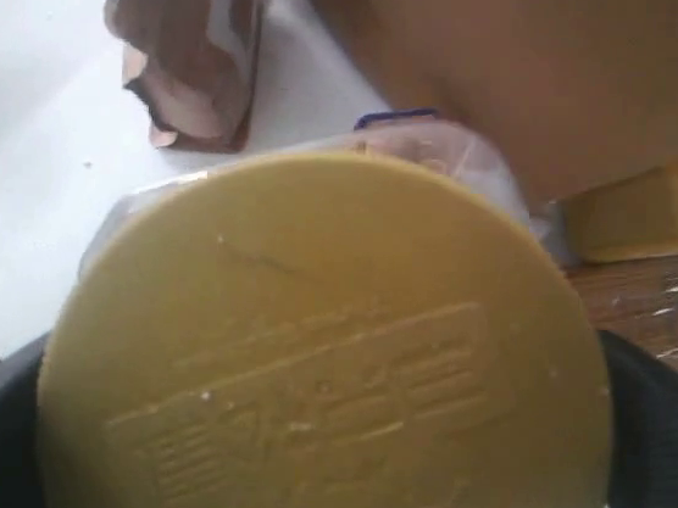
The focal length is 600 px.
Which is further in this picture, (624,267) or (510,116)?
(624,267)

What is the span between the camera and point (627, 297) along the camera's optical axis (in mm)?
393

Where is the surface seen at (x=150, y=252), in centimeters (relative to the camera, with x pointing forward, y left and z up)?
(7.4, 2.3, 0.0)

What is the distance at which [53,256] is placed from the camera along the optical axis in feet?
1.292

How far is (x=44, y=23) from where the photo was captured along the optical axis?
409 mm

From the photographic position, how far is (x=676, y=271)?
395 mm

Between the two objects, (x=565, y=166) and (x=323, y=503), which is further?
(x=565, y=166)

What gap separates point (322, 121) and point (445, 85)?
0.519 ft

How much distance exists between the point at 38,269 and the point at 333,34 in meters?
0.253

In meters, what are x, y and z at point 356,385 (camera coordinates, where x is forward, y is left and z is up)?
(0.074, -0.002, -0.016)

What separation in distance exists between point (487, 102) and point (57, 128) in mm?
293

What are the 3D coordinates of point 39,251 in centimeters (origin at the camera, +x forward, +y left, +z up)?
(39.3, 19.5, 0.2)

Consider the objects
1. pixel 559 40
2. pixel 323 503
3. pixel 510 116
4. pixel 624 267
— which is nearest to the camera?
pixel 323 503

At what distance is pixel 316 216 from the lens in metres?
0.074

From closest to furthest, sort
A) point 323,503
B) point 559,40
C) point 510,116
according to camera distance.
point 323,503 < point 559,40 < point 510,116

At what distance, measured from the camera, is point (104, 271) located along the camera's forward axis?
7.4 cm

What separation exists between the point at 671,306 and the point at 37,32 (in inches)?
18.05

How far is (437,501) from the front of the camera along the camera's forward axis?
71 millimetres

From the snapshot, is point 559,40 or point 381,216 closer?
point 381,216

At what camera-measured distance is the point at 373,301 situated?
0.243ft

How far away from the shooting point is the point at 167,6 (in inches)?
10.41

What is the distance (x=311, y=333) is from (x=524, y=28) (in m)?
0.168

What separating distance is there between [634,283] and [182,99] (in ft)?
0.993
